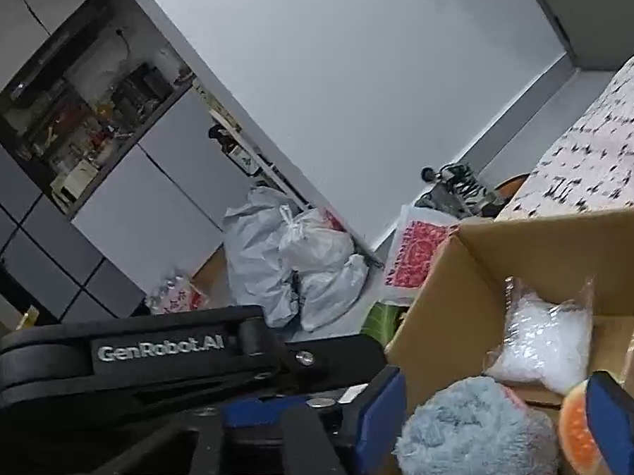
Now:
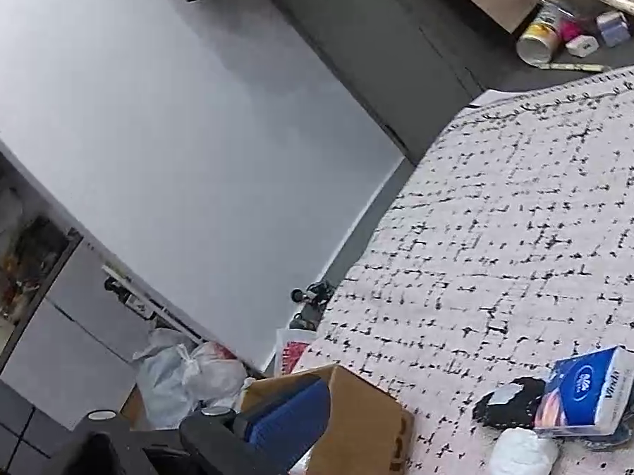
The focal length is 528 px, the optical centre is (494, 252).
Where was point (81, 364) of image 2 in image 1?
[164, 219]
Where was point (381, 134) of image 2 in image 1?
[546, 23]
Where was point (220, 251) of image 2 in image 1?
[352, 110]
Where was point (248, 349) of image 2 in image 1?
[361, 223]
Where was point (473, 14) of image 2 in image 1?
out of view
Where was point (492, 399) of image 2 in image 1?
out of view
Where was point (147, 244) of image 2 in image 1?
[270, 88]
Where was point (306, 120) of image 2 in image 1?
out of view
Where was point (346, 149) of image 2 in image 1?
[508, 30]
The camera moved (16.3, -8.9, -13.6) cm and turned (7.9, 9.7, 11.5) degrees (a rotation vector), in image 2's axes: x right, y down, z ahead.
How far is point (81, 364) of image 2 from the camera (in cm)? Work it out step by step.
In image 1: (164, 219)
Lens distortion: too large to triangulate
Estimated depth ≈ 190.1 cm
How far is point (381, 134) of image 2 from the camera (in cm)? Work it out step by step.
In image 1: (546, 23)
Lens distortion: too large to triangulate
Estimated depth ≈ 180.8 cm
